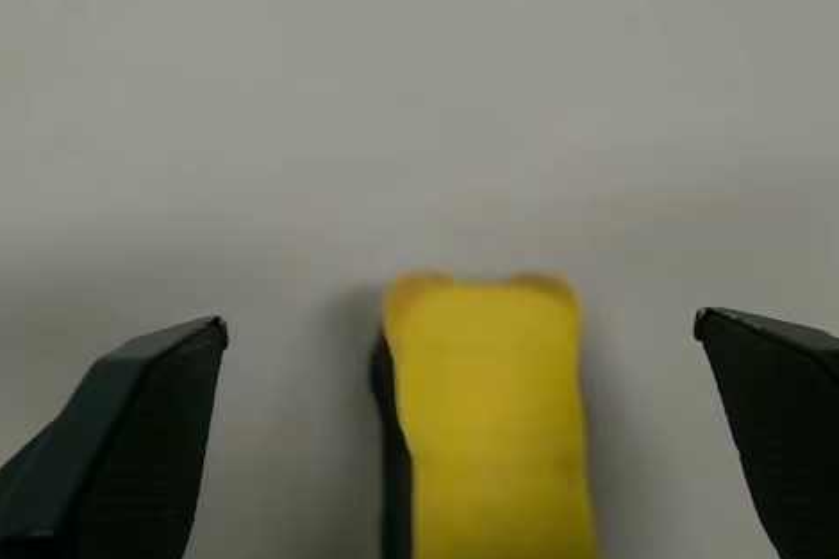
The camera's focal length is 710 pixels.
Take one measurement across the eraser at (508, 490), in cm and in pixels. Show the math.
Actual span: about 3.9 cm
Endpoints: (382, 490), (589, 490)
Span in pixels = 589 - 382 = 207 px
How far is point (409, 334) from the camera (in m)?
0.126
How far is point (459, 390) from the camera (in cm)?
12.1
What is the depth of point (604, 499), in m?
0.130
